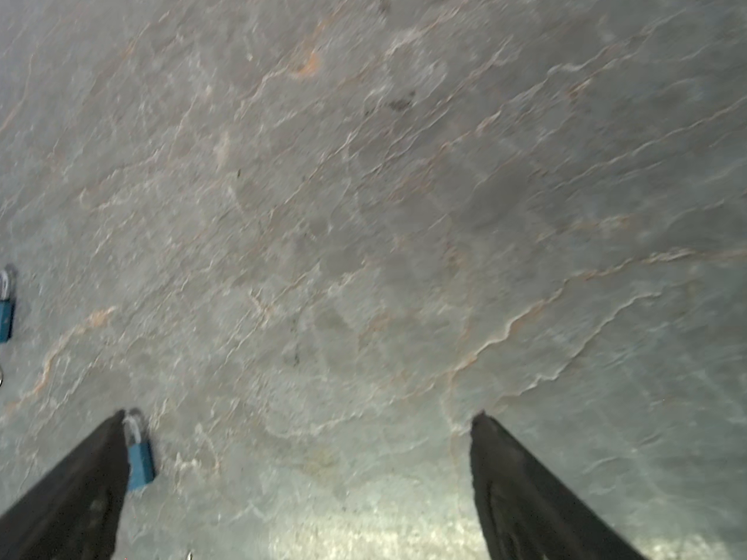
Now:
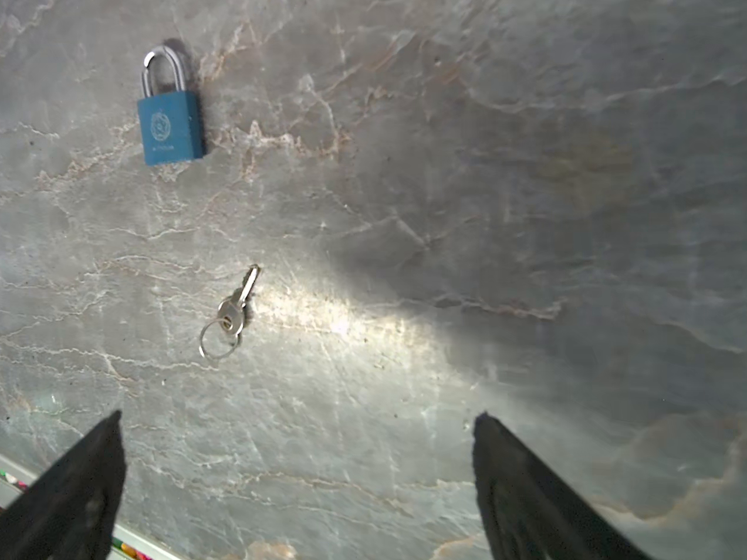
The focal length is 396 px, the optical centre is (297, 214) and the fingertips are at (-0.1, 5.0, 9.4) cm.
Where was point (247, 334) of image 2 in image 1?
out of view
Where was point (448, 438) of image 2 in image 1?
out of view
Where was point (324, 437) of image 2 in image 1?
out of view
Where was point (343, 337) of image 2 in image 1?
out of view
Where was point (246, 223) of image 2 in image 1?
[181, 521]
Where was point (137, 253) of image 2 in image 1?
[123, 556]
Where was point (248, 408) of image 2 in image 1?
out of view
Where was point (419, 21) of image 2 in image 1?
[240, 393]
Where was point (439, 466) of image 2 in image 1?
out of view
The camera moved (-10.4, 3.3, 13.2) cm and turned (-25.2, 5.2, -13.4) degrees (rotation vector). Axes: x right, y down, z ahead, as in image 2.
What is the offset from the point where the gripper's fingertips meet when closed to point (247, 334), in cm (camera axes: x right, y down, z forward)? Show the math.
Same point in image 1: out of view, so can't triangulate
Depth ≈ 16.2 cm
Right of the camera ≈ -2.1 cm
Down from the camera ≈ 4.6 cm
Offset = (right, down, depth) - fingertips = (-2.1, 4.6, 16.2) - (-0.1, 5.0, 9.4) = (-2.0, -0.4, 6.8) cm
Between the fingers? no
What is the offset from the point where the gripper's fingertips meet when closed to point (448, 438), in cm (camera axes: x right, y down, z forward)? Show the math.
Same point in image 1: out of view, so can't triangulate
Depth ≈ 13.4 cm
Right of the camera ≈ 5.1 cm
Down from the camera ≈ 7.1 cm
Offset = (right, down, depth) - fingertips = (5.1, 7.1, 13.4) - (-0.1, 5.0, 9.4) = (5.2, 2.1, 4.0) cm
Between the fingers? no
